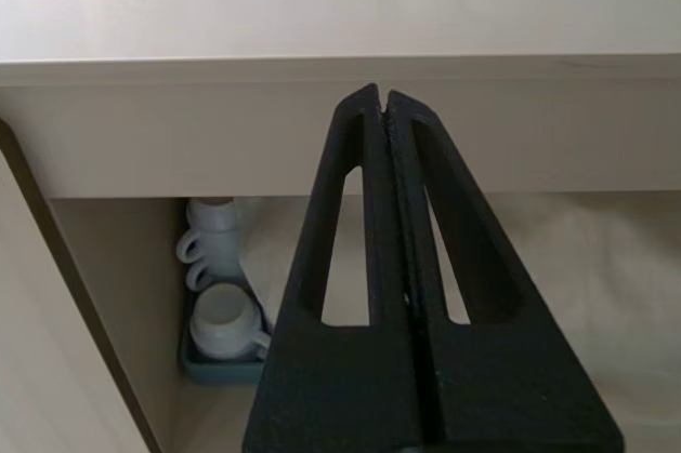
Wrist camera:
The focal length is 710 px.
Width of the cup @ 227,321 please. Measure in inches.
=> 3.0 inches.
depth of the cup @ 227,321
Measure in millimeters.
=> 707 millimeters.
